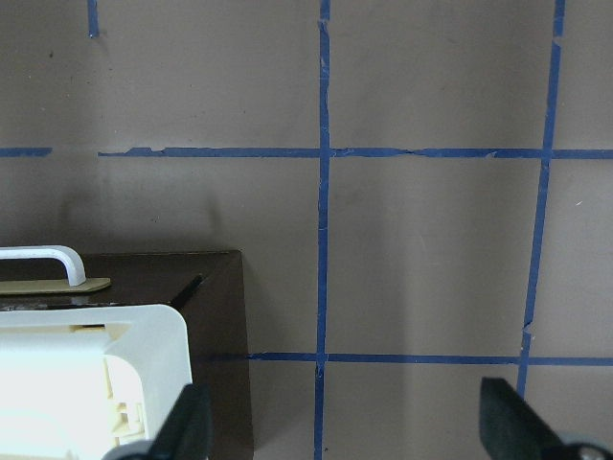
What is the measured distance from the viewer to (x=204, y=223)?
0.500m

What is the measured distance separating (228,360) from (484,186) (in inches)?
12.84

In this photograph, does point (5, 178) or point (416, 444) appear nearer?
point (5, 178)

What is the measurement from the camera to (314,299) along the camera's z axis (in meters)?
0.513

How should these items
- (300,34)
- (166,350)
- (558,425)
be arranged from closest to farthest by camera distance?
(166,350) → (300,34) → (558,425)

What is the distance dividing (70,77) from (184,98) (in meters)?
0.125

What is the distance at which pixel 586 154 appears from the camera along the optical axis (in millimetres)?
474

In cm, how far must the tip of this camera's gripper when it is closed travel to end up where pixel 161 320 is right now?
16.1

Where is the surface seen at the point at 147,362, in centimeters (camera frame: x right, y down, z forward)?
(-9.0, 7.4, 24.2)

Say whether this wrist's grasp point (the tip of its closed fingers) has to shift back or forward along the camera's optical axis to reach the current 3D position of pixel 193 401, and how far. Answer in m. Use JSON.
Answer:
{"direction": "back", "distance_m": 0.029}

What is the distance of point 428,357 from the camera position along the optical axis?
523 mm

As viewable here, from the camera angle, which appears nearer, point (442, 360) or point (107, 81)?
point (107, 81)

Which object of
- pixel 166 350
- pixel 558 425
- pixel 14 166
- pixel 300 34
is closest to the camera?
pixel 166 350

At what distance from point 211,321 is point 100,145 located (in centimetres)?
25.0

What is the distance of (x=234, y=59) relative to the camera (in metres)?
0.466

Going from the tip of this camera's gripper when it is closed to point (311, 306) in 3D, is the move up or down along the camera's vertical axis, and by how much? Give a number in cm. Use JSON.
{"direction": "down", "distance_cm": 3.2}

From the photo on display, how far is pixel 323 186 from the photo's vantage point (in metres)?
0.489

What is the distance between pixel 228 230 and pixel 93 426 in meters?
0.282

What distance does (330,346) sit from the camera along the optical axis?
52.3cm

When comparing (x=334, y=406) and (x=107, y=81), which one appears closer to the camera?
(x=107, y=81)

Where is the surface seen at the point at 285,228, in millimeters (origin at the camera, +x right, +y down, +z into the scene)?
(-30, 2, 499)

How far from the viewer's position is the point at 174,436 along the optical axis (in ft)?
0.370

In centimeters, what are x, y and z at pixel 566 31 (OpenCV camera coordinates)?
(26.2, -20.2, 45.3)

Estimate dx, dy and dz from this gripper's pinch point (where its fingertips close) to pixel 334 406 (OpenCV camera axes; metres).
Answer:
(0.017, 0.158, 0.378)

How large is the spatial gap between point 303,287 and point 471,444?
28.7cm

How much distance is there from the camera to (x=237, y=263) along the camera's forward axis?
0.482m

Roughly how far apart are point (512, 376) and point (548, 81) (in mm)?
335
